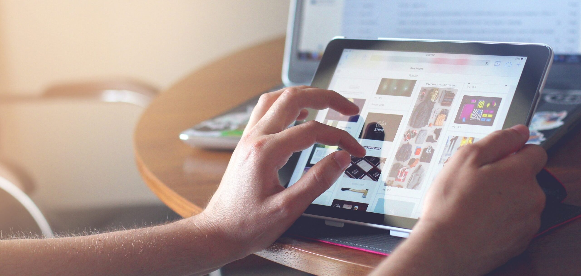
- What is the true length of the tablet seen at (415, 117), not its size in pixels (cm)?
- about 27.0 cm
